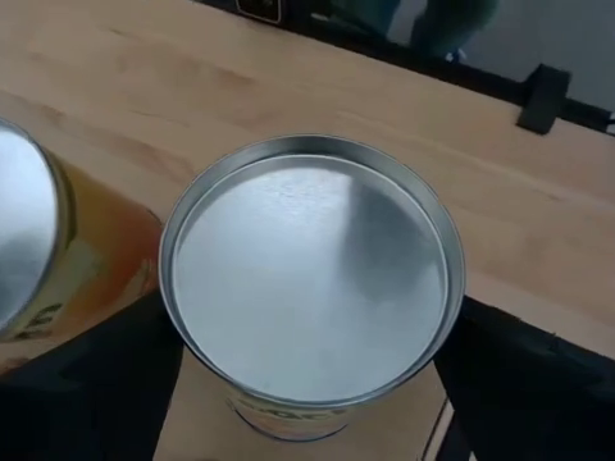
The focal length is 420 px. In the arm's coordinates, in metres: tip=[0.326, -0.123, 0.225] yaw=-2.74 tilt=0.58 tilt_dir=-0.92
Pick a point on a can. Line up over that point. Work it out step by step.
Can: pixel (313, 261)
Where the gripper would land: (315, 306)
Gap right in the image ≈ 0.001 m
Gap up in the image ≈ 0.009 m
Image right, in the arm's axes = (cos(yaw), sin(yaw)) = (cos(-2.74), sin(-2.74)) = (-0.920, -0.391)
Image up, in the arm's axes = (-sin(yaw), cos(yaw)) = (0.391, -0.920)
Move = gap right × image right + gap up × image up = 0.001 × (-0.920, -0.391) + 0.009 × (0.391, -0.920) = (0.003, -0.009) m
New position = tip + move = (0.326, -0.123) + (0.003, -0.009) = (0.329, -0.132) m
Distance to move = √(0.003² + (-0.009)²) = 0.009 m
Lined up before the move (within 0.02 m)? 0.009 < 0.02, so yes
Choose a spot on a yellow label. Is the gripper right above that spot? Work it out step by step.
Yellow label: pixel (78, 264)
Where the gripper would land: (315, 306)
Gap right in the image ≈ -0.073 m
Gap up in the image ≈ 0.014 m
Image right, in the arm's axes = (cos(yaw), sin(yaw)) = (cos(-2.74), sin(-2.74)) = (-0.920, -0.391)
Image up, in the arm's axes = (-sin(yaw), cos(yaw)) = (0.391, -0.920)
Move = gap right × image right + gap up × image up = -0.073 × (-0.920, -0.391) + 0.014 × (0.391, -0.920) = (0.073, 0.016) m
New position = tip + move = (0.326, -0.123) + (0.073, 0.016) = (0.399, -0.107) m
Distance to move = √(0.073² + 0.016²) = 0.075 m
Lined up (within 0.02 m)? 0.075 ≥ 0.02, so no
